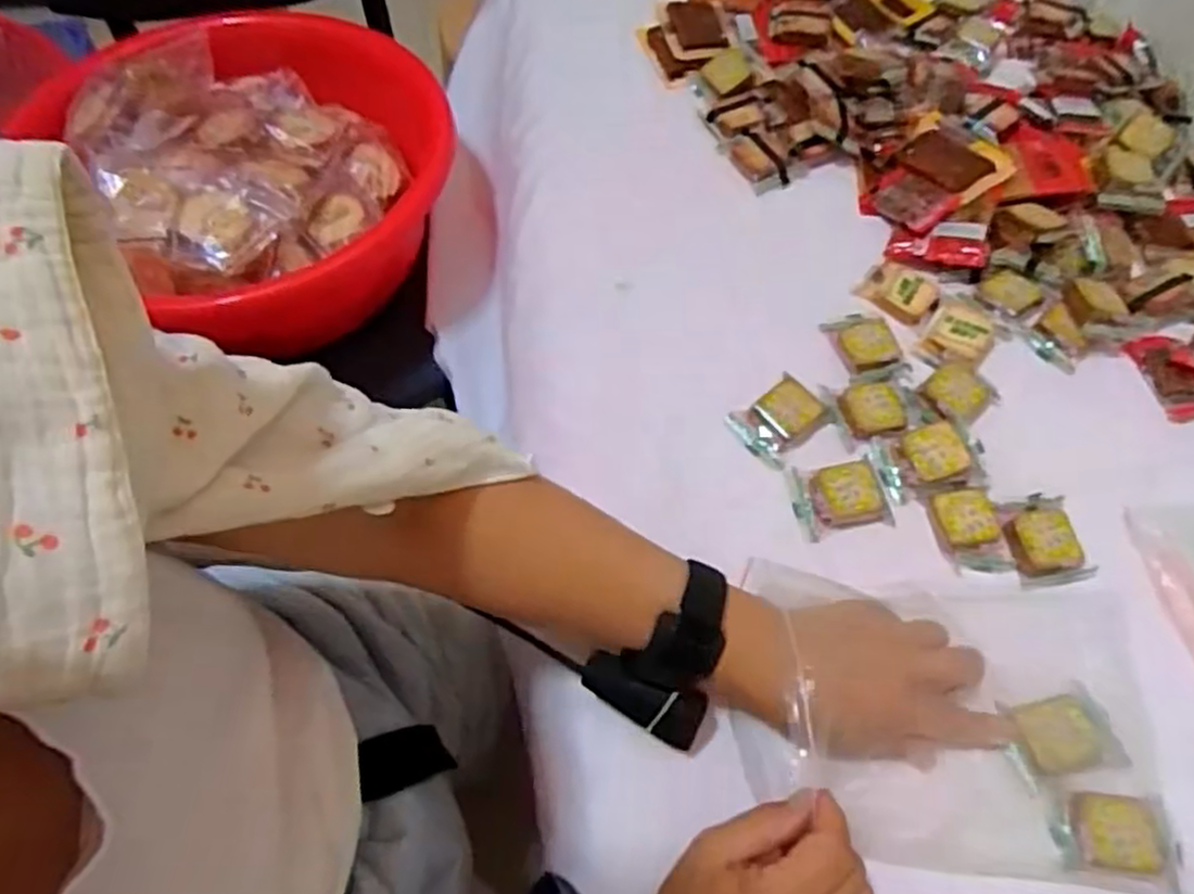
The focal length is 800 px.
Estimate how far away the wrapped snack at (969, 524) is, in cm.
51.6
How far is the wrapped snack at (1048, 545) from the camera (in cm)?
51.1
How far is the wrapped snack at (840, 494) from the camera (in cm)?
52.4
